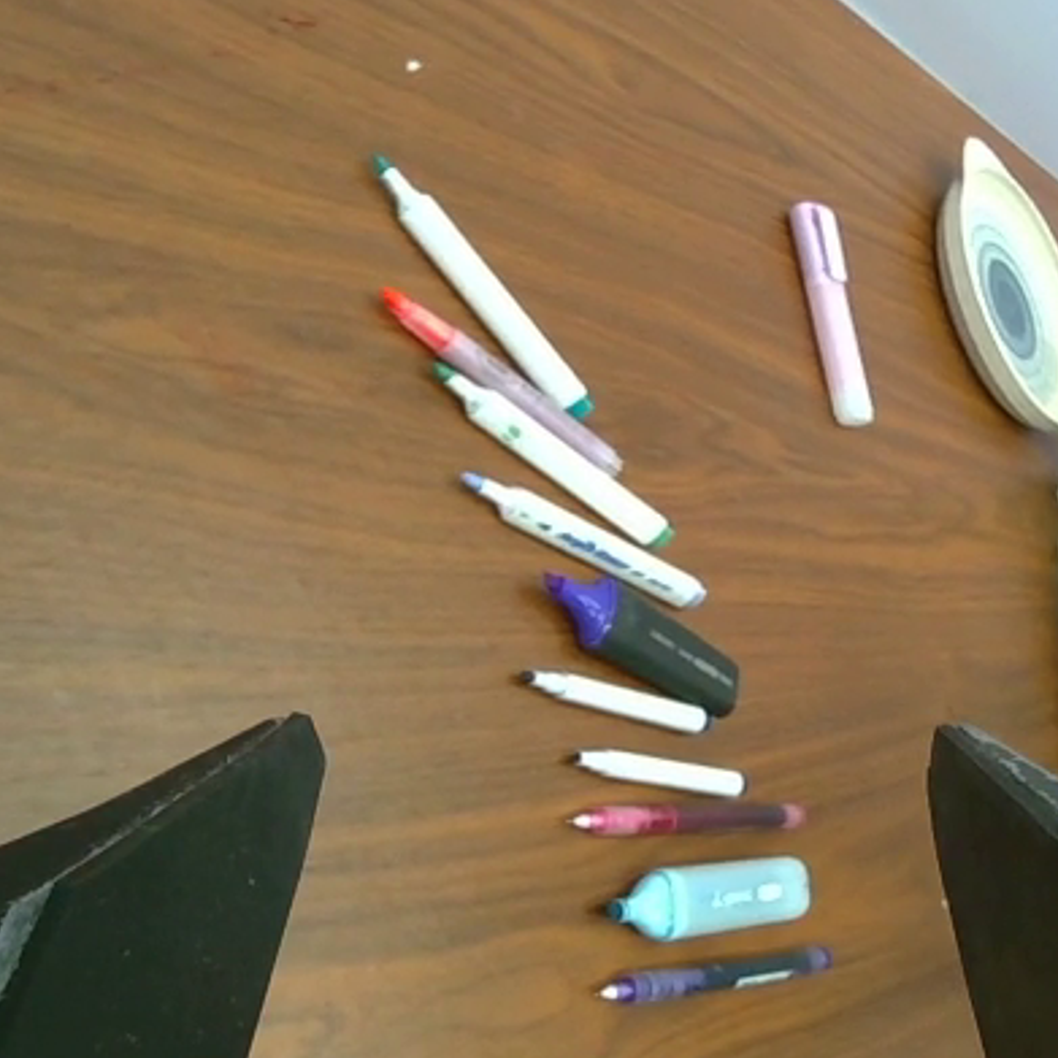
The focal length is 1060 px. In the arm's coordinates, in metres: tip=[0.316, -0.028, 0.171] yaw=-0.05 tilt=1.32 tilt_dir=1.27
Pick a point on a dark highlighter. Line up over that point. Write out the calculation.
Dark highlighter: pixel (621, 626)
Going straight down, the gripper lands at: (169, 840)
Offset right in the image ≈ 0.133 m
Offset up in the image ≈ 0.083 m
Image right, in the arm's axes = (cos(yaw), sin(yaw)) = (cos(-0.05), sin(-0.05)) = (0.999, -0.050)
Image up, in the arm's axes = (-sin(yaw), cos(yaw)) = (0.050, 0.999)
Move = offset right × image right + offset up × image up = 0.133 × (0.999, -0.050) + 0.083 × (0.050, 0.999) = (0.137, 0.076) m
New position = tip + move = (0.316, -0.028) + (0.137, 0.076) = (0.453, 0.048) m
Length of the move = √(0.137² + 0.076²) = 0.157 m
Lined up before the move (within 0.02 m)? 0.157 ≥ 0.02, so no
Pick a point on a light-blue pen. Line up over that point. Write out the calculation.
Light-blue pen: pixel (680, 902)
Going straight down, the gripper lands at: (169, 840)
Offset right in the image ≈ 0.167 m
Offset up in the image ≈ -0.007 m
Image right, in the arm's axes = (cos(yaw), sin(yaw)) = (cos(-0.05), sin(-0.05)) = (0.999, -0.050)
Image up, in the arm's axes = (-sin(yaw), cos(yaw)) = (0.050, 0.999)
Move = offset right × image right + offset up × image up = 0.167 × (0.999, -0.050) + (-0.007) × (0.050, 0.999) = (0.166, -0.015) m
New position = tip + move = (0.316, -0.028) + (0.166, -0.015) = (0.482, -0.043) m
Length of the move = √(0.166² + (-0.015)²) = 0.167 m
Lined up before the move (within 0.02 m)? 0.167 ≥ 0.02, so no
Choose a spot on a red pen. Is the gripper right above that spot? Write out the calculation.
Red pen: pixel (439, 339)
Going straight down, the gripper lands at: (169, 840)
Offset right in the image ≈ 0.055 m
Offset up in the image ≈ 0.164 m
Image right, in the arm's axes = (cos(yaw), sin(yaw)) = (cos(-0.05), sin(-0.05)) = (0.999, -0.050)
Image up, in the arm's axes = (-sin(yaw), cos(yaw)) = (0.050, 0.999)
Move = offset right × image right + offset up × image up = 0.055 × (0.999, -0.050) + 0.164 × (0.050, 0.999) = (0.063, 0.161) m
New position = tip + move = (0.316, -0.028) + (0.063, 0.161) = (0.379, 0.133) m
Length of the move = √(0.063² + 0.161²) = 0.173 m
Lined up (within 0.02 m)? 0.173 ≥ 0.02, so no
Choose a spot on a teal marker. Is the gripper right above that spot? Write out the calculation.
Teal marker: pixel (423, 217)
Going straight down, the gripper lands at: (169, 840)
Offset right in the image ≈ 0.044 m
Offset up in the image ≈ 0.206 m
Image right, in the arm's axes = (cos(yaw), sin(yaw)) = (cos(-0.05), sin(-0.05)) = (0.999, -0.050)
Image up, in the arm's axes = (-sin(yaw), cos(yaw)) = (0.050, 0.999)
Move = offset right × image right + offset up × image up = 0.044 × (0.999, -0.050) + 0.206 × (0.050, 0.999) = (0.054, 0.204) m
New position = tip + move = (0.316, -0.028) + (0.054, 0.204) = (0.370, 0.176) m
Length of the move = √(0.054² + 0.204²) = 0.211 m
Lined up (within 0.02 m)? 0.211 ≥ 0.02, so no
